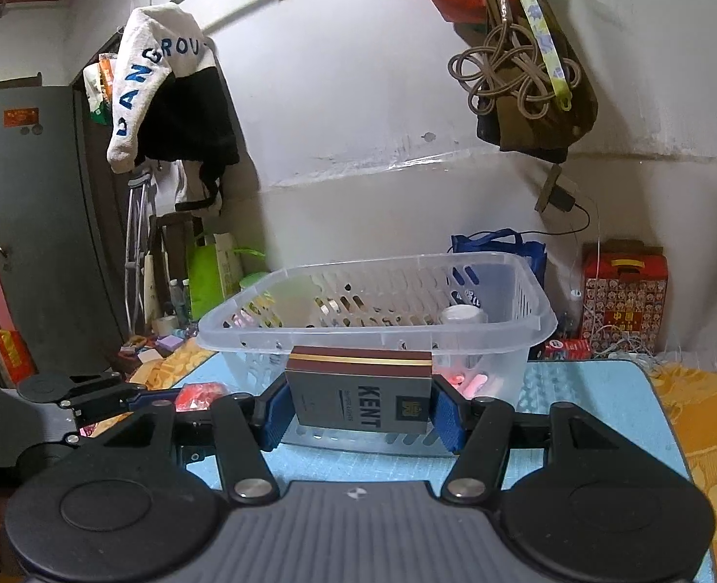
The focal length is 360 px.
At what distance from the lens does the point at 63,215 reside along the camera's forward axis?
5.786ft

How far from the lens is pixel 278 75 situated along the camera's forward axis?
104.2cm

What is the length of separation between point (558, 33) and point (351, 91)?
62.8cm

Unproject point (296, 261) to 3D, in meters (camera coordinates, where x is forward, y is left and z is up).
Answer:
(1.254, 0.216, 0.106)

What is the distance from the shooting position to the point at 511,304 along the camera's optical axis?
1.092 ft

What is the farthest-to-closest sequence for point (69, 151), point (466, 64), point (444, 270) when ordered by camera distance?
point (69, 151), point (466, 64), point (444, 270)

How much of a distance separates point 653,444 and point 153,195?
6.119ft

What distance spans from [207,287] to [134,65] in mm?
778

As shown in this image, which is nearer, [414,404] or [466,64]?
[414,404]

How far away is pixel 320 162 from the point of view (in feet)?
3.59

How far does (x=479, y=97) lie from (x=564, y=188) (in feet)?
1.06

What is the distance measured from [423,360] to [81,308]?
8.496 feet

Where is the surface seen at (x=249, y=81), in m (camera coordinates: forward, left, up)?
(1.091, 0.386, 0.746)

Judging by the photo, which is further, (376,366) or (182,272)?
(182,272)

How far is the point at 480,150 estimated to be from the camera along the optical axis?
0.89 metres

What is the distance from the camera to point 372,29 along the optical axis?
0.87 metres

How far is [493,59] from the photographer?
1.998 feet

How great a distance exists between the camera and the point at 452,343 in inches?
8.32

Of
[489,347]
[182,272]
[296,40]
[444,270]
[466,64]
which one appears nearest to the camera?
[489,347]

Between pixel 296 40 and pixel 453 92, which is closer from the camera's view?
pixel 453 92

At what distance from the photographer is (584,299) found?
83.9 cm

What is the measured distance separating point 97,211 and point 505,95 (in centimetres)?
252.1

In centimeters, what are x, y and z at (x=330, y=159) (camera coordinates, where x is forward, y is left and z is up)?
(107.5, 8.7, 41.1)
